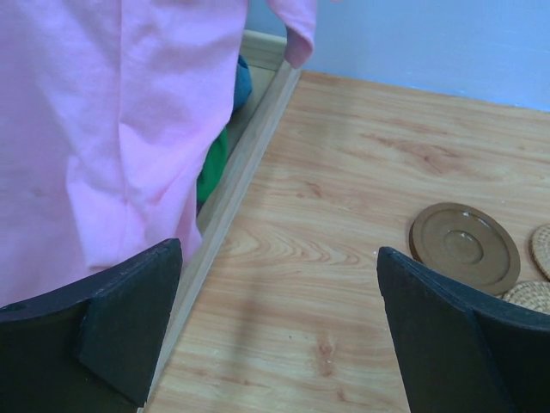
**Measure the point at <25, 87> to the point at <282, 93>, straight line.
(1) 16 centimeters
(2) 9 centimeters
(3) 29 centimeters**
3

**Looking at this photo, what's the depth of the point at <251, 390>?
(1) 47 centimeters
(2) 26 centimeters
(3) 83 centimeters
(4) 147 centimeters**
2

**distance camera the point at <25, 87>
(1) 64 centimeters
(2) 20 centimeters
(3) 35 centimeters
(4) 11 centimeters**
2

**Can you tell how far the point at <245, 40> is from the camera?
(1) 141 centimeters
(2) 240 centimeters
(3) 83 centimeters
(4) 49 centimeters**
4

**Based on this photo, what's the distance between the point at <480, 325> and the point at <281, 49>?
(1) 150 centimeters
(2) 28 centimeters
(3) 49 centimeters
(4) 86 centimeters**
3

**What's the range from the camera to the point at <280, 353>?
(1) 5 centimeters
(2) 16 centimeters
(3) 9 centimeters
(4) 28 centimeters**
4

